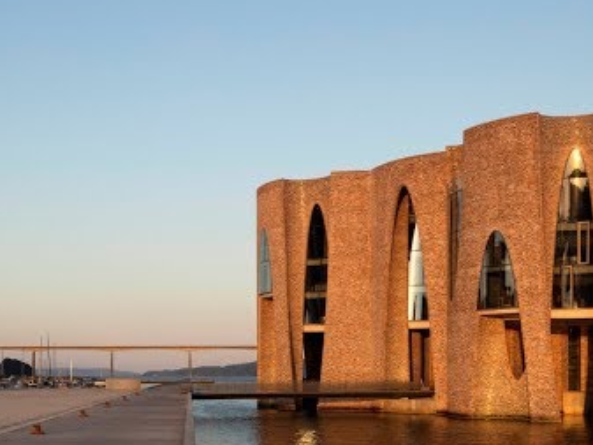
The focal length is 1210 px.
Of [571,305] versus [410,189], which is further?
[410,189]

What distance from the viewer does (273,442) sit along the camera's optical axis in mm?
53787

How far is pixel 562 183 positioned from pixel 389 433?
15922mm

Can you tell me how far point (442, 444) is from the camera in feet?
165

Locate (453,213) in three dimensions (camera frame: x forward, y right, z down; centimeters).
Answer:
(7241, 942, -53)

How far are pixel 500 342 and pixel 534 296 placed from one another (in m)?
5.80

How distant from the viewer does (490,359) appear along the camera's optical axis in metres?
66.8

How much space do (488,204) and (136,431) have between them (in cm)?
3296

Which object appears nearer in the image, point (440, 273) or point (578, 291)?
point (578, 291)

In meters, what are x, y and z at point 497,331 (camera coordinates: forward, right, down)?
(66.86, 11.17, 6.07)

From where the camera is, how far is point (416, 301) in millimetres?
78727

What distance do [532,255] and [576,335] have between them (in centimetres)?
856

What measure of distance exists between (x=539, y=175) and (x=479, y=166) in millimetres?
3957

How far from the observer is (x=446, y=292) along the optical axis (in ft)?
238

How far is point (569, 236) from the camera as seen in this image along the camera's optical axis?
62213 mm

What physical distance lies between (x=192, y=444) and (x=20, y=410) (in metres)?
27.6

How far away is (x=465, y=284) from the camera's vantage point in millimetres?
66273

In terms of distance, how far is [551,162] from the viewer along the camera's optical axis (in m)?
62.8

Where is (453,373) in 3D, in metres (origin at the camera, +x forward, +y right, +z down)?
(69.93, 9.12, 8.81)

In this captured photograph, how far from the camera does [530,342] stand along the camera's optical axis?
6195cm

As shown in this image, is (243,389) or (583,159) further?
(243,389)
